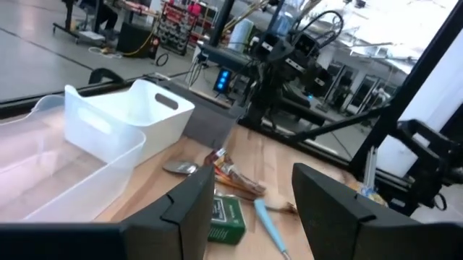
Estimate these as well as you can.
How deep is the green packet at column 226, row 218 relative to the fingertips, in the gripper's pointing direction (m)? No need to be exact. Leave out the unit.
0.14
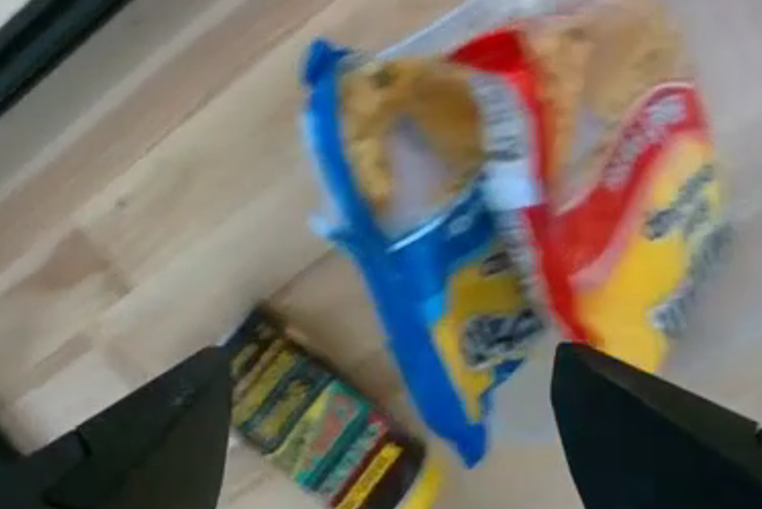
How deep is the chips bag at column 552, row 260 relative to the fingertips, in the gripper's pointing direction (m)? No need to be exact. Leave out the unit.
0.06
